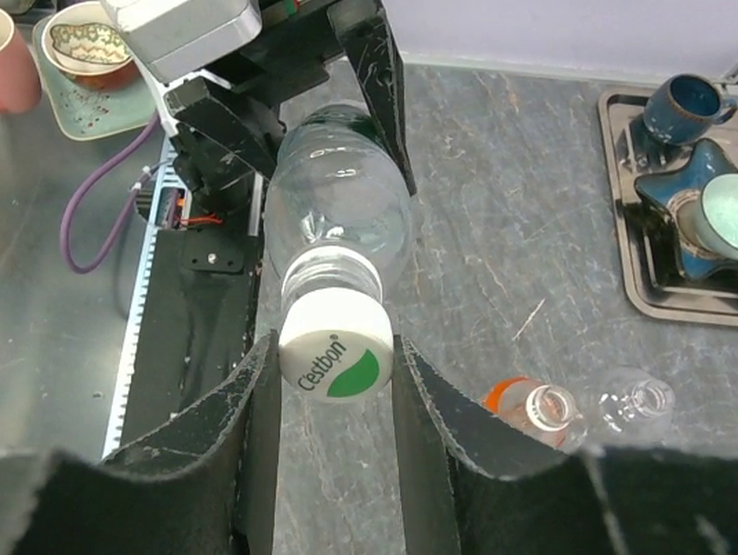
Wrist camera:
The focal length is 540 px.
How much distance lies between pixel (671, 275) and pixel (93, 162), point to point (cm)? The distance is about 72.0 cm.
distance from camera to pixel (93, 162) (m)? Around 0.642 m.
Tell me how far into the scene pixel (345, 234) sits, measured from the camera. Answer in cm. Somewhere near 18.2 cm.
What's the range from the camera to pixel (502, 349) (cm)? It's about 61.0 cm away.
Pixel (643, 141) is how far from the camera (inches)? Maybe 29.8 in.
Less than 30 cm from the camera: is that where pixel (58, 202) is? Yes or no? no
